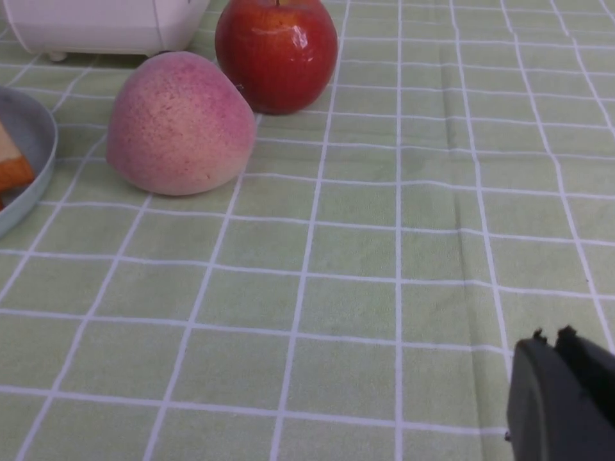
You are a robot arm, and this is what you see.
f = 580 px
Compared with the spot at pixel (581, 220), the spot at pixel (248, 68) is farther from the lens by 0.051 metres.
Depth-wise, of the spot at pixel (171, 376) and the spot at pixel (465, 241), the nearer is the spot at pixel (171, 376).
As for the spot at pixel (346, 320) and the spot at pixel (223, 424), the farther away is the spot at pixel (346, 320).
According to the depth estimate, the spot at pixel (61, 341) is 0.265 metres from the camera.
